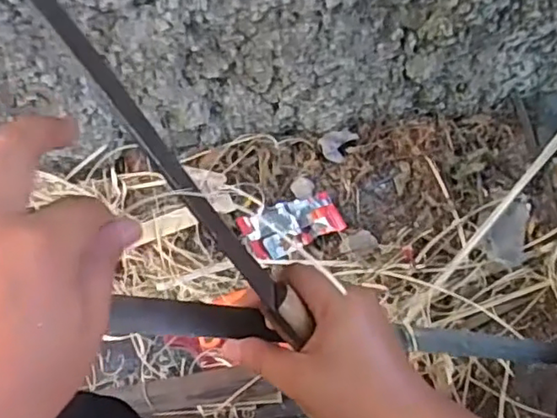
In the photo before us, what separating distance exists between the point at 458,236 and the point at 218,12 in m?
0.428

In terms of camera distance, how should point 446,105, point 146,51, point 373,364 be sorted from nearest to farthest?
point 373,364
point 146,51
point 446,105

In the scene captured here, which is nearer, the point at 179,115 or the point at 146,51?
the point at 146,51

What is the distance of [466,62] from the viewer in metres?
0.828

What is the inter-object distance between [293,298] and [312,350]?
3.4 cm

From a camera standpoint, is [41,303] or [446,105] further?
[446,105]

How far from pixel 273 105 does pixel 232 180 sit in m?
0.117

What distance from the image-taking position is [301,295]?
0.379 meters

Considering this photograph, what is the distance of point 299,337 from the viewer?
374mm

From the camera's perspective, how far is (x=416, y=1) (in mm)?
712

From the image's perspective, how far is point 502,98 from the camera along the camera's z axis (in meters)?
0.914

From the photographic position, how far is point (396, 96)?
0.853 meters

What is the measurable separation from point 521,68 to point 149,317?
701mm

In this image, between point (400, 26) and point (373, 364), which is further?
point (400, 26)

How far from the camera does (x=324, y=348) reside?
1.215ft

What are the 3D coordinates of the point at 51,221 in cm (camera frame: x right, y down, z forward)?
(-9.1, 0.5, 24.5)

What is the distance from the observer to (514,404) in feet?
2.455

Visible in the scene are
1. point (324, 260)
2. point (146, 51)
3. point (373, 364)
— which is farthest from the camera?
point (324, 260)

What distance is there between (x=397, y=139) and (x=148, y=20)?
37.0cm

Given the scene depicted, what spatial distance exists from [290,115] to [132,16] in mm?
270

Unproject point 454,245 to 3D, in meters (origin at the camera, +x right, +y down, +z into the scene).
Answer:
(0.240, 0.050, 0.820)

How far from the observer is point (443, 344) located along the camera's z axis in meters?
0.557

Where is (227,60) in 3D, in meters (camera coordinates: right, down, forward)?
(-0.061, -0.179, 0.740)
